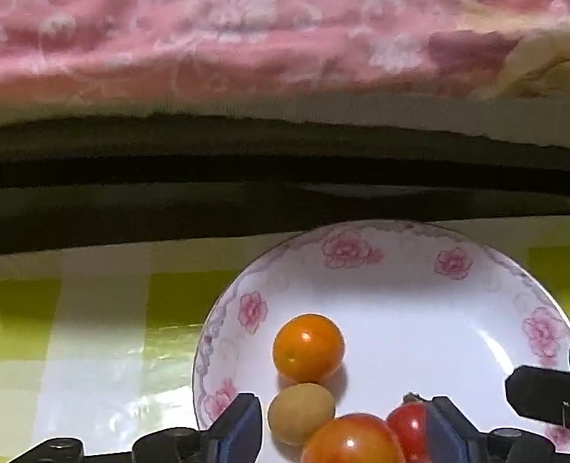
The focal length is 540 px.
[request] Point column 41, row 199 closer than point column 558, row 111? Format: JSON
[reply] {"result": false}
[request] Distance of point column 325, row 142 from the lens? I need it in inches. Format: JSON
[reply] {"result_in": 11.8}
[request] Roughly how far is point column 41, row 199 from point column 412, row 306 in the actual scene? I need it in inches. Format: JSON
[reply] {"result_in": 10.3}
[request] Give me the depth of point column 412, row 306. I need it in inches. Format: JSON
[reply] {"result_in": 11.3}
